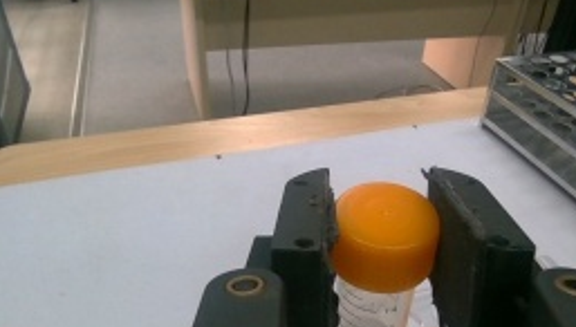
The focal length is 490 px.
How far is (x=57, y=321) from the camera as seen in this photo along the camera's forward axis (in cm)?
28.7

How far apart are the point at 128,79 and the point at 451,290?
234.3 cm

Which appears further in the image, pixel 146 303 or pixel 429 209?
pixel 146 303

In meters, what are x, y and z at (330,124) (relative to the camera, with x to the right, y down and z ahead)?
(0.047, -0.041, 0.527)

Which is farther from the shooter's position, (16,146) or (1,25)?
(1,25)

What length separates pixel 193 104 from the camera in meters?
2.074

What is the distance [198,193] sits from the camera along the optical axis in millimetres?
394

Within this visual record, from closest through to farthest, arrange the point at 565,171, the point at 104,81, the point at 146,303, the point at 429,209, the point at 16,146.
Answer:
the point at 429,209
the point at 146,303
the point at 565,171
the point at 16,146
the point at 104,81

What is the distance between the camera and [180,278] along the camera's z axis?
31.7cm

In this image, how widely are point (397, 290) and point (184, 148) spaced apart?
40.5 cm

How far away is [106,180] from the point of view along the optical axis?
1.331 feet

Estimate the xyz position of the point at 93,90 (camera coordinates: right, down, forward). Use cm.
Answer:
(-81.7, -30.2, 216.0)

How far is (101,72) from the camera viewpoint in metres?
2.331

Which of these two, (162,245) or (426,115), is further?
(426,115)

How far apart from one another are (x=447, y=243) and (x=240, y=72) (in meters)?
1.920

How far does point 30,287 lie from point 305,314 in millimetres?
286

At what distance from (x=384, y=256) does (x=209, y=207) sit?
297mm

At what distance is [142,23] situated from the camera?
2.932 metres

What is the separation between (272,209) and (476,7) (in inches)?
62.55

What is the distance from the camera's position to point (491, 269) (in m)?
0.075

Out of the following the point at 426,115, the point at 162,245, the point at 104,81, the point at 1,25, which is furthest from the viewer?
the point at 104,81

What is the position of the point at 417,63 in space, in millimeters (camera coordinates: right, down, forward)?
(655, -498, 2442)

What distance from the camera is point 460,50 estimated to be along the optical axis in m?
2.050
